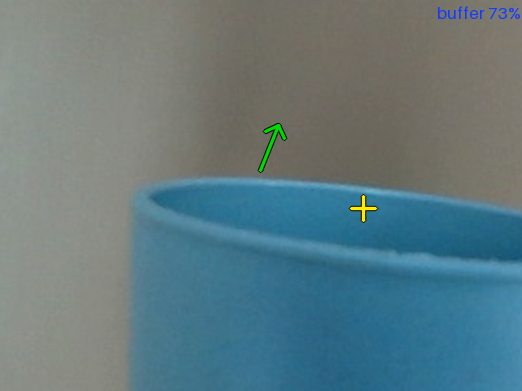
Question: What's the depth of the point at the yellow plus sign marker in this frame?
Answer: 6.4 in

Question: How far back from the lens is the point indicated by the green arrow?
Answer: 18.1 in

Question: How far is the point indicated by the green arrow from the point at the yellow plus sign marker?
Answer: 11.8 in

